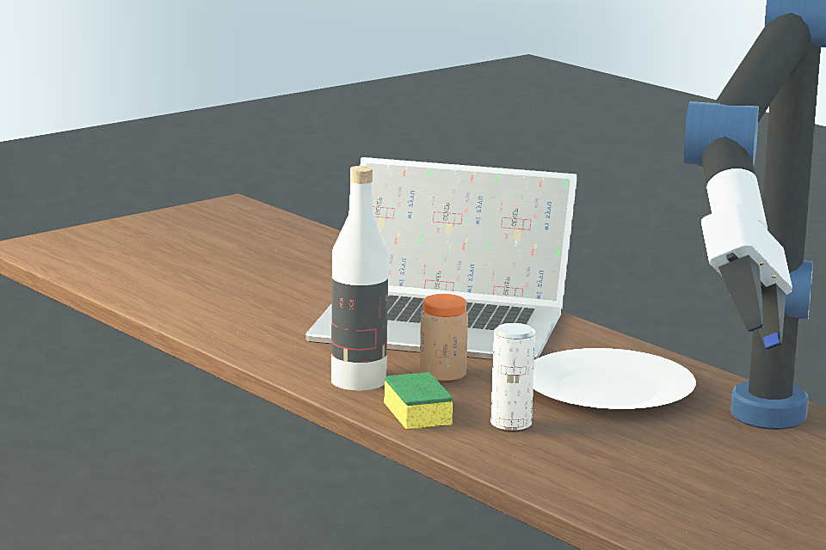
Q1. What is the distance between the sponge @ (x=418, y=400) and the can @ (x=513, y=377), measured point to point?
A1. About 0.13 m

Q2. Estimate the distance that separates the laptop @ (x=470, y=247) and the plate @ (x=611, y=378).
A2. About 0.40 m

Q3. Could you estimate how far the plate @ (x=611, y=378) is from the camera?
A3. About 2.90 m

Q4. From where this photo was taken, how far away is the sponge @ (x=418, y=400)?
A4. About 2.71 m

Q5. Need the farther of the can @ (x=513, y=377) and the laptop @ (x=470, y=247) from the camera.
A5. The laptop

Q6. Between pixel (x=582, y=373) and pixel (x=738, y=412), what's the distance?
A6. About 0.25 m

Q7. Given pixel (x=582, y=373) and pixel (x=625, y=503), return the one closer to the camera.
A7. Pixel (x=625, y=503)

